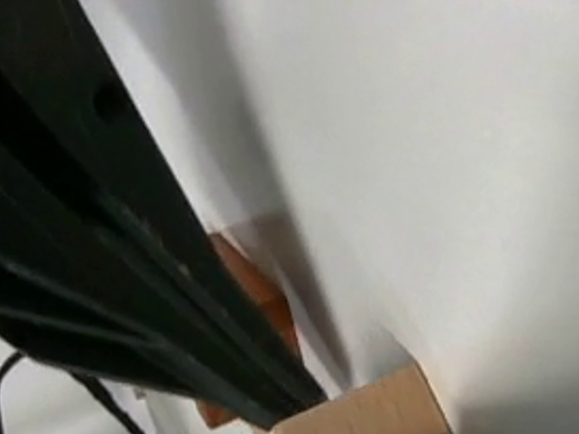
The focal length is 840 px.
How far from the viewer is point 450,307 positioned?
132mm

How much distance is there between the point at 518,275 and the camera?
10.9 centimetres

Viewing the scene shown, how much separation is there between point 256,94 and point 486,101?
0.297 ft

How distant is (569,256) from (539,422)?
0.103 ft

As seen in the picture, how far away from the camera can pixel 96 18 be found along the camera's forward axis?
325 mm

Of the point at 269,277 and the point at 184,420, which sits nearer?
the point at 269,277

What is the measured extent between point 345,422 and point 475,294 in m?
0.040

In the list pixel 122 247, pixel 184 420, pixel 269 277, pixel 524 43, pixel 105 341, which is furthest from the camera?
pixel 184 420

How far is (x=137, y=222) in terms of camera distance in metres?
0.181

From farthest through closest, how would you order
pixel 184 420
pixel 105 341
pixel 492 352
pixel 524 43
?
pixel 184 420 → pixel 105 341 → pixel 492 352 → pixel 524 43

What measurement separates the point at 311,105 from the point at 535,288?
0.220 ft

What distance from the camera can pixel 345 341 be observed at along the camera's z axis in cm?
18.8

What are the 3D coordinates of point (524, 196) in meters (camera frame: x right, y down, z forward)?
(0.029, -0.003, 0.102)

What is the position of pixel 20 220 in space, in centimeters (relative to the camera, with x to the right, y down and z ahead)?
(-5.0, 0.1, 17.3)

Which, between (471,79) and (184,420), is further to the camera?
(184,420)

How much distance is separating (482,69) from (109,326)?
0.121 meters

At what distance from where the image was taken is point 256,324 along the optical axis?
189 millimetres

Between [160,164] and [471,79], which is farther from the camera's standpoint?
[160,164]

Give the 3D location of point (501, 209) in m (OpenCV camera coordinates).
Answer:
(0.027, -0.001, 0.108)

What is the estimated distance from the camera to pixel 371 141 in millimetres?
140

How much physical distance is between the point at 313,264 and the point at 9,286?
0.069m

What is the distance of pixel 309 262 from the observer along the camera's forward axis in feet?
0.631

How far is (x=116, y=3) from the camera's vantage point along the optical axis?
11.37 inches
